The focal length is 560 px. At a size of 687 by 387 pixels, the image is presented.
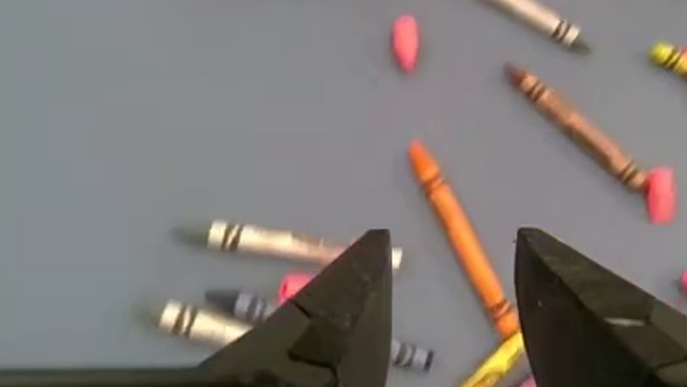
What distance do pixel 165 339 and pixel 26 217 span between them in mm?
72

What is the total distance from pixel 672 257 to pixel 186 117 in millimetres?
234

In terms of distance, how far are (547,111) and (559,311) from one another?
0.209m

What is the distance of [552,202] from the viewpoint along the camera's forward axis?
0.848 ft

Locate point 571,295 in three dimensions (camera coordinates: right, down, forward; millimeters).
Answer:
(33, 15, 79)

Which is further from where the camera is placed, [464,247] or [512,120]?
[512,120]

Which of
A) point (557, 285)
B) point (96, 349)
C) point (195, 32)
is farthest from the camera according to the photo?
point (195, 32)

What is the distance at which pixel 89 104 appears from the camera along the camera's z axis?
0.814ft

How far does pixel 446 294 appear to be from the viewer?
0.781ft

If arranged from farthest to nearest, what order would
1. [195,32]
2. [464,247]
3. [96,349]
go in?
[195,32] > [464,247] > [96,349]

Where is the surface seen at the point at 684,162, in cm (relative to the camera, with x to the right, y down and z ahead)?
(17.8, -1.6, 27.5)

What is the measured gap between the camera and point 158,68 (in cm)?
25.8

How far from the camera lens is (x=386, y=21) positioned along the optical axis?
0.281m

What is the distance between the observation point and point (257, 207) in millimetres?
241

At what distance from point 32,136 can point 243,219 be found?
0.300 ft

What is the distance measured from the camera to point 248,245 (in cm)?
23.1

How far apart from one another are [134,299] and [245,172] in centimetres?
6.5

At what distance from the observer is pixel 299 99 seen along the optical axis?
0.260m

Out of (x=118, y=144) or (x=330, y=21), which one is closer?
(x=118, y=144)

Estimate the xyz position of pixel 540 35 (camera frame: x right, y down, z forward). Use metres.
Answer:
(0.106, -0.085, 0.290)

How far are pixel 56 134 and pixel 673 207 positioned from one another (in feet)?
0.931

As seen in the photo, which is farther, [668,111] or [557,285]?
[668,111]

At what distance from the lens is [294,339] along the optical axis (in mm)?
67
